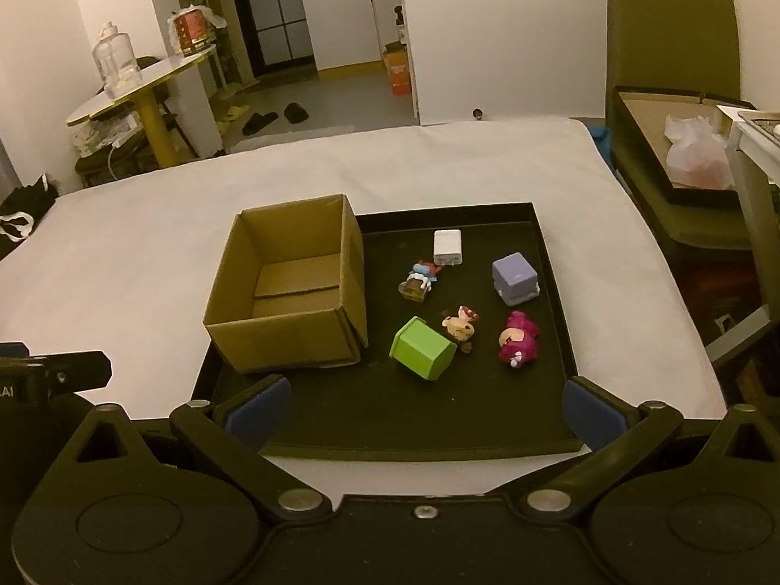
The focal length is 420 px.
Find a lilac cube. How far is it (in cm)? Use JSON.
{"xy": [513, 274], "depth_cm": 45.9}
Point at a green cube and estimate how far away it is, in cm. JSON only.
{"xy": [423, 347], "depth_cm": 40.0}
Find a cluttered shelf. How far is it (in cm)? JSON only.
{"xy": [757, 143], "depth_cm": 30.5}
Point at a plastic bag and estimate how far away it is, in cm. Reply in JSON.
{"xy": [691, 152], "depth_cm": 60.2}
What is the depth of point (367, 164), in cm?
77.1
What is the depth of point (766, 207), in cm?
40.3
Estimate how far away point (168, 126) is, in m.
1.55
